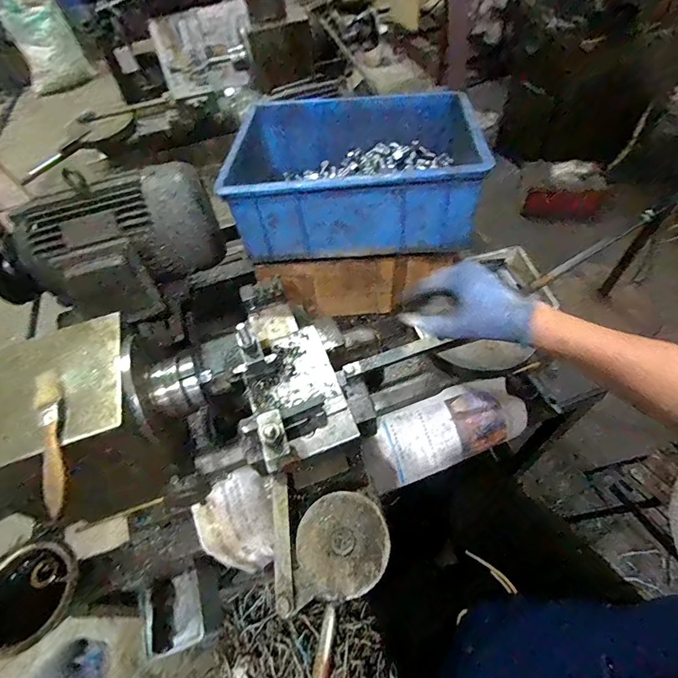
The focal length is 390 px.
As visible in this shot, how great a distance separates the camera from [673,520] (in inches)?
23.89

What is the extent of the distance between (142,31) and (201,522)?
2694 millimetres

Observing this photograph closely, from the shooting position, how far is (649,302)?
1.617 metres

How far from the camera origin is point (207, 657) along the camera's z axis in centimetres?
105.0

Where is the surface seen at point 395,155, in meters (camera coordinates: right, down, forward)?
(0.104, -0.336, 0.706)

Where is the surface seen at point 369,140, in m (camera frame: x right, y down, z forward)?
(0.062, -0.401, 0.781)

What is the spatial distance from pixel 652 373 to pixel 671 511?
0.435 meters

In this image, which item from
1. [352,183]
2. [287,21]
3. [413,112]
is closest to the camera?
[352,183]

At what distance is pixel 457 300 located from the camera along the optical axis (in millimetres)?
397

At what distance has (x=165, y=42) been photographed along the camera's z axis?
2.237 metres

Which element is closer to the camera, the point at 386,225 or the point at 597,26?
the point at 386,225

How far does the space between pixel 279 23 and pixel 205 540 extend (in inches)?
50.13

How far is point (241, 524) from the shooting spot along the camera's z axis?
59.3cm

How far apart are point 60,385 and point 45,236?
332mm

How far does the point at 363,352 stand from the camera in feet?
2.098

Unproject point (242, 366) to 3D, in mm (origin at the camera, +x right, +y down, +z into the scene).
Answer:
(-123, 35, 496)

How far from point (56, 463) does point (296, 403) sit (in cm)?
24.4

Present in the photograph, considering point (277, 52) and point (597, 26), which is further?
point (597, 26)

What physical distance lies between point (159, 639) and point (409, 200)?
72.7cm

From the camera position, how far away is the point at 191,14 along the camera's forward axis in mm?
2202

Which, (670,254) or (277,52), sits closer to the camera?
(277,52)

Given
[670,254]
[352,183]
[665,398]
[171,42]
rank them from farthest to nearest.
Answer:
[171,42] → [670,254] → [352,183] → [665,398]

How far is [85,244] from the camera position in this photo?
0.599 m
